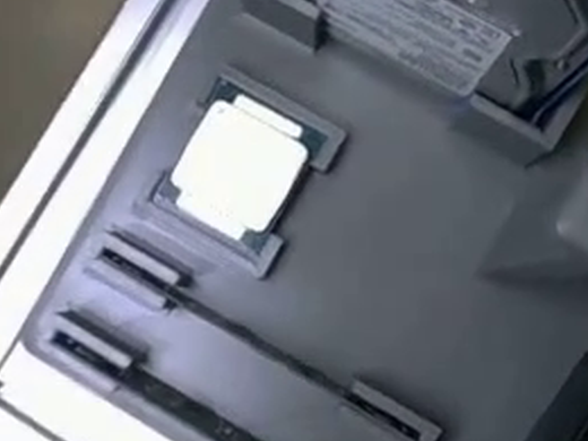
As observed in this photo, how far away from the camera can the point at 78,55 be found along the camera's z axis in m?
1.229

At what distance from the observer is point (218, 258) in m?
0.339

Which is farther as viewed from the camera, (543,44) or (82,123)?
(82,123)

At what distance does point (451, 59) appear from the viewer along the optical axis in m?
0.296

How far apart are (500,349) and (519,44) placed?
12.6 centimetres

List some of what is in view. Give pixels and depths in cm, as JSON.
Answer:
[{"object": "grey holder", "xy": [442, 290], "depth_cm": 33.8}, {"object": "ram", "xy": [209, 419], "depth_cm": 33.3}]

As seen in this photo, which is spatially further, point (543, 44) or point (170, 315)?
point (170, 315)

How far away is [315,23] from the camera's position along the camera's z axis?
32.2 centimetres

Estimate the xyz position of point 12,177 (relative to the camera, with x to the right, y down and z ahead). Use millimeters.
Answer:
(-388, -59, 1207)

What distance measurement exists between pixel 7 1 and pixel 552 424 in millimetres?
1128

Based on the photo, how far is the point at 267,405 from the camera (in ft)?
1.098

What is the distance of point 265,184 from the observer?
0.332 metres

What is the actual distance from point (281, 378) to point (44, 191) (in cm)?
12.1

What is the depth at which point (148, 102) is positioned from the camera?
35.7 cm

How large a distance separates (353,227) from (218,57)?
0.084 m

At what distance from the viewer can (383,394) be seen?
1.049ft

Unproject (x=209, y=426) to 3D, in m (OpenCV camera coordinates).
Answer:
(-0.032, 0.078, 0.332)
